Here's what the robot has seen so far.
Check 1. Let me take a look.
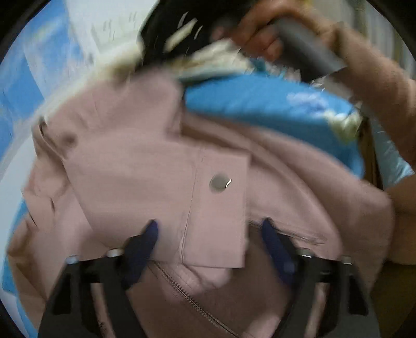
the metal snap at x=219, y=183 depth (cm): 16.3
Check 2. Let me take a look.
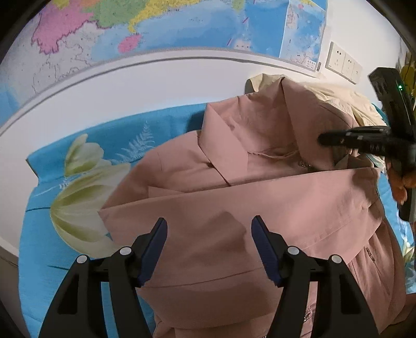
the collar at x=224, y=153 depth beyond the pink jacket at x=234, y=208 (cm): 8.5
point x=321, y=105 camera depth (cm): 17.5
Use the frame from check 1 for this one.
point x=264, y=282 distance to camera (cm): 11.1
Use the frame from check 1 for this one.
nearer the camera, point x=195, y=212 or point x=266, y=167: point x=195, y=212
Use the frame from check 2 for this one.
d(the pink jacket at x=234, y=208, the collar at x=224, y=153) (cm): 10.4
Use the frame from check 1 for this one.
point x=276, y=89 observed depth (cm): 29.9
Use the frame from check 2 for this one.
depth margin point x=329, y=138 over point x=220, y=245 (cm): 5.6
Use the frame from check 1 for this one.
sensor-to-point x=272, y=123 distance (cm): 23.8
